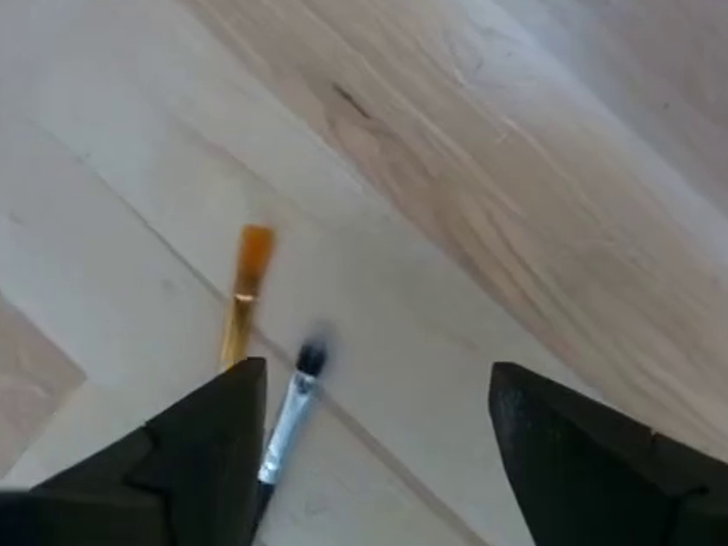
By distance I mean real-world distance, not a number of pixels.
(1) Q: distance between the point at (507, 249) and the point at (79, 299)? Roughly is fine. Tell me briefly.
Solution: Close to 0.11 m.
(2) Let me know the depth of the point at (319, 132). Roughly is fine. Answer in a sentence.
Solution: The point at (319, 132) sits about 0.13 m away.
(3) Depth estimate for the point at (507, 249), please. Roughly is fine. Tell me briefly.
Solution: Maybe 0.12 m.
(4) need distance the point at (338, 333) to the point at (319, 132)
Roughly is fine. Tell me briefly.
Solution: About 0.05 m.
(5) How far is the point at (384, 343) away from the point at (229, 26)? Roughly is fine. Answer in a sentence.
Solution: The distance is about 0.08 m.
